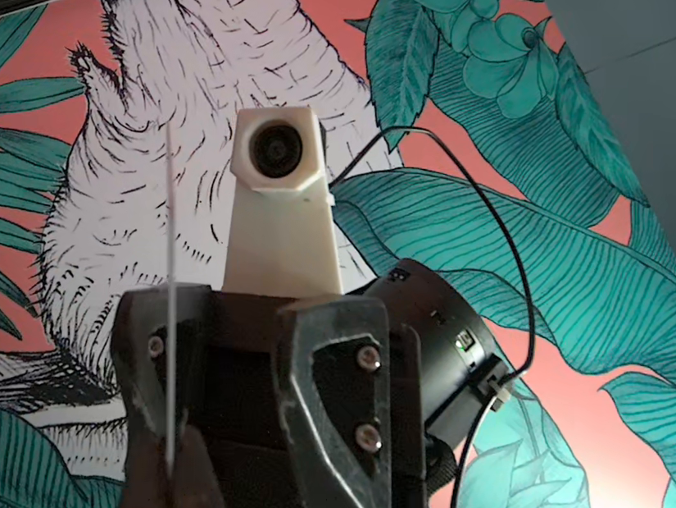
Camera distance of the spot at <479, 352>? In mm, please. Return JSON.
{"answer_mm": 297}

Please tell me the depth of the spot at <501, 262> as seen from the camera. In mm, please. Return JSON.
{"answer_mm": 803}

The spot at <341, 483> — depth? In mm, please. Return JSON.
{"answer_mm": 159}

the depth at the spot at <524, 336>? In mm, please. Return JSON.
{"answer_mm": 810}

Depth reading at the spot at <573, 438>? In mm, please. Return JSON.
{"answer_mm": 823}

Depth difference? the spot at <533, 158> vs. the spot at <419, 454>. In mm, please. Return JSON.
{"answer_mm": 617}

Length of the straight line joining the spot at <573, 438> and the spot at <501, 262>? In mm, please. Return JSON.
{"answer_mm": 205}

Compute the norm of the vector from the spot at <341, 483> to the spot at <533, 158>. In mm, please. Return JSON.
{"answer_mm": 739}

